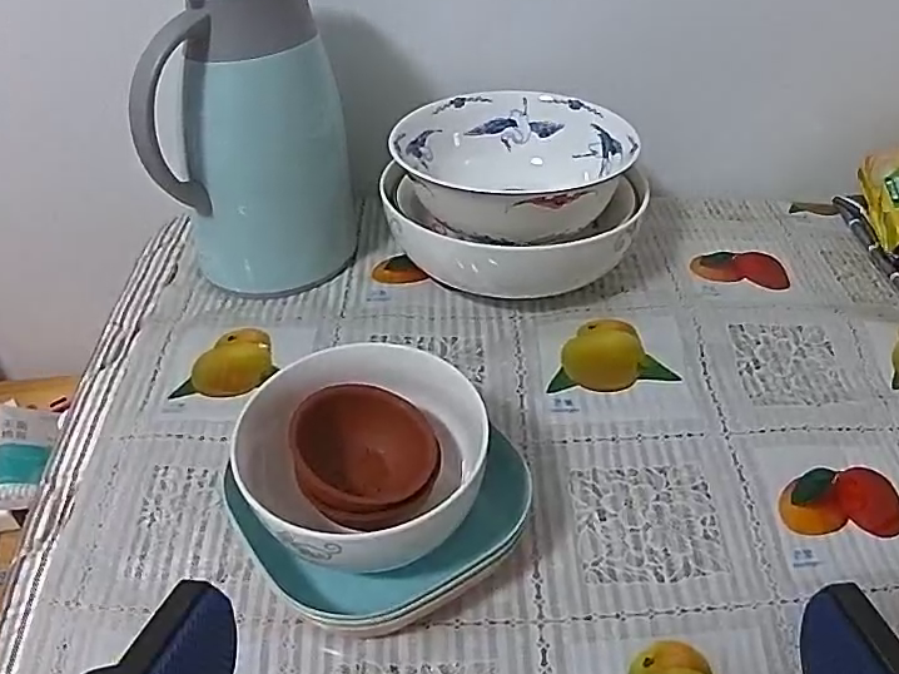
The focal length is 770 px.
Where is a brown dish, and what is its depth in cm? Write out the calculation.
Position in the image: (359, 446)
Endpoints: (291, 457), (440, 457)
Span in pixels = 440 - 291 = 149 px
Actual span ~ 7.1 cm
Depth = focal length * actual span / span in pixels = 770 * 7.1 / 149 = 36.7 cm
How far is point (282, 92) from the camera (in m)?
0.47
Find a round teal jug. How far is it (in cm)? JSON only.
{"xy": [269, 197], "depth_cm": 50.4}
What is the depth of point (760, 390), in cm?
49.2
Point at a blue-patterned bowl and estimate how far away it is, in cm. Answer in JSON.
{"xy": [520, 168], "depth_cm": 60.9}
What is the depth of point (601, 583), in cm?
38.4
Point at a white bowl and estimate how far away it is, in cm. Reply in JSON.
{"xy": [408, 372], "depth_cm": 39.3}
